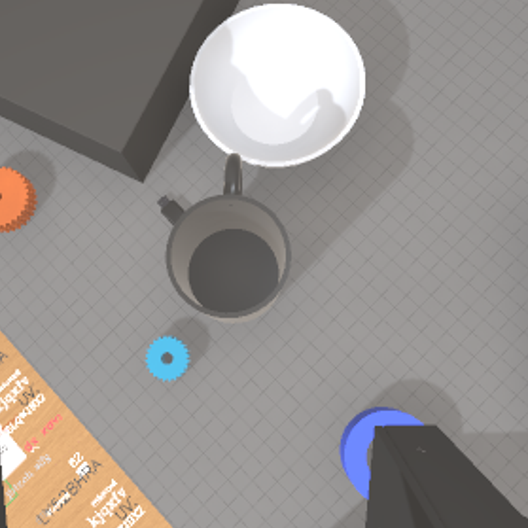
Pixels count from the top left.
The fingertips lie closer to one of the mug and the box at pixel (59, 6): the mug.
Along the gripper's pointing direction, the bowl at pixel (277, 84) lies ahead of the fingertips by 345mm.
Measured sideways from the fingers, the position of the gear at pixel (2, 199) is 136mm to the left.
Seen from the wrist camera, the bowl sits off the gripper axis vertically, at 80mm up.
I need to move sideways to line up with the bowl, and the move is 68mm to the right.
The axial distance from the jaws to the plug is 313mm.
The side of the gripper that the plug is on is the left.
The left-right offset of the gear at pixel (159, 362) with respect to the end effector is 19mm to the left.
